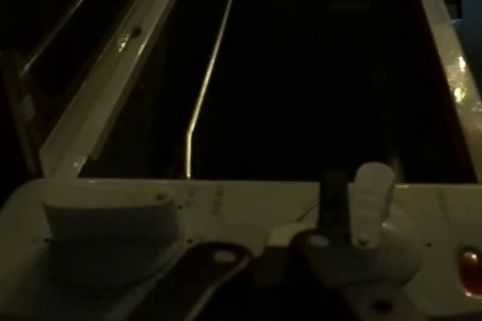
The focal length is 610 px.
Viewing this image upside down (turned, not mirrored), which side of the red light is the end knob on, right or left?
Right.
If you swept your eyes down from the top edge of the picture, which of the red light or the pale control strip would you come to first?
The pale control strip.
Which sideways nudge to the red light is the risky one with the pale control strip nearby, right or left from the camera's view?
Left.
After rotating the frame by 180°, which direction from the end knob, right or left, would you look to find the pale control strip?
Left.
